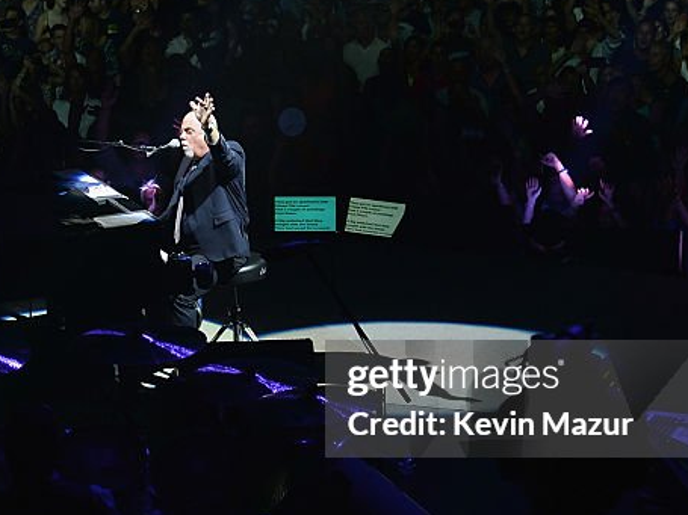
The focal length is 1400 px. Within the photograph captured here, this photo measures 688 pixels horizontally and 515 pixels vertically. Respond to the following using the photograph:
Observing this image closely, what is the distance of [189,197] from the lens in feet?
31.0

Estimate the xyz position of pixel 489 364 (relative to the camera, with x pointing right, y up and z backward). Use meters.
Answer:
(0.88, -0.65, -8.73)

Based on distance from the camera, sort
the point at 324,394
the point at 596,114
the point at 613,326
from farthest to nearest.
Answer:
the point at 596,114
the point at 613,326
the point at 324,394

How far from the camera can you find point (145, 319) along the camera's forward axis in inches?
346

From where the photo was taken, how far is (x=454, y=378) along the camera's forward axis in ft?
27.6

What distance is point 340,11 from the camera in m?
12.6

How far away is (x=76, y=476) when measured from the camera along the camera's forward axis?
5445 millimetres

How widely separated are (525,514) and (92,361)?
2290 millimetres

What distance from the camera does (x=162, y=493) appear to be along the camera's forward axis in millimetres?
4966

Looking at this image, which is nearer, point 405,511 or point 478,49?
point 405,511

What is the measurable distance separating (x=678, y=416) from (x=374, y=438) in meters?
1.13

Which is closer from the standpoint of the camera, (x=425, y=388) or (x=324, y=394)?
(x=324, y=394)

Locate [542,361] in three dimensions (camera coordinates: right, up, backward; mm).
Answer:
(513, -272, -3759)

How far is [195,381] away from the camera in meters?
5.59

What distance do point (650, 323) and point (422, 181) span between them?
3131 millimetres

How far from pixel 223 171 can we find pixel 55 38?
10.6 feet

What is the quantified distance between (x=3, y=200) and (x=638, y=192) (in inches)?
197

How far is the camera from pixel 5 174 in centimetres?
1079

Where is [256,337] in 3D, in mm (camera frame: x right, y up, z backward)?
(-601, -549, -9590)

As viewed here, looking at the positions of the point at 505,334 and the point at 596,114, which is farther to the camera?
the point at 596,114

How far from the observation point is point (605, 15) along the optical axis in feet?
39.7

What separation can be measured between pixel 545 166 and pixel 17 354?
654 cm

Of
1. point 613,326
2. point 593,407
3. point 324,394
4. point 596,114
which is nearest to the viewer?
point 593,407
